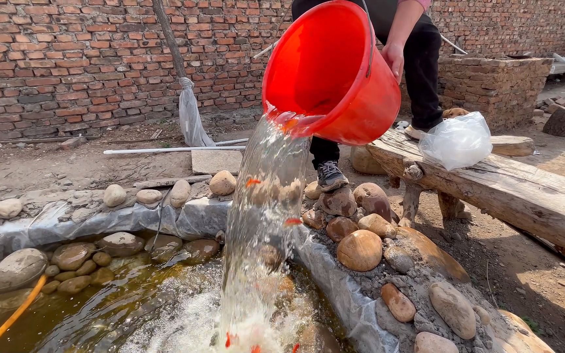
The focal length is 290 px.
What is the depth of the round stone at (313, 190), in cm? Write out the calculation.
Opposite edges: (309, 183), (316, 199)
Real size ≈ 13.0 cm
Size in the image = √((316 − 309)² + (199 − 183)²) = 17 px
Depth = focal length × real size ÷ size in the image = 290 × 13.0 ÷ 17 = 221.8 cm
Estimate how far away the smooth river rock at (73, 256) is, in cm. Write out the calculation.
Opposite edges: (51, 263), (95, 246)
Real size ≈ 33.0 cm
Size in the image = √((95 − 51)² + (263 − 246)²) = 47 px
Depth = focal length × real size ÷ size in the image = 290 × 33.0 ÷ 47 = 203.6 cm
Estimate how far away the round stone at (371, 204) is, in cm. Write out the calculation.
Opposite edges: (356, 187), (392, 220)
Real size ≈ 32.2 cm
Size in the image = √((392 − 356)² + (220 − 187)²) = 49 px
Depth = focal length × real size ÷ size in the image = 290 × 32.2 ÷ 49 = 190.6 cm
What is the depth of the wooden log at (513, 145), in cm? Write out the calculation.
Opposite edges: (492, 145), (534, 147)
Real size ≈ 28.0 cm
Size in the image = √((534 − 492)² + (147 − 145)²) = 42 px
Depth = focal length × real size ÷ size in the image = 290 × 28.0 ÷ 42 = 193.3 cm
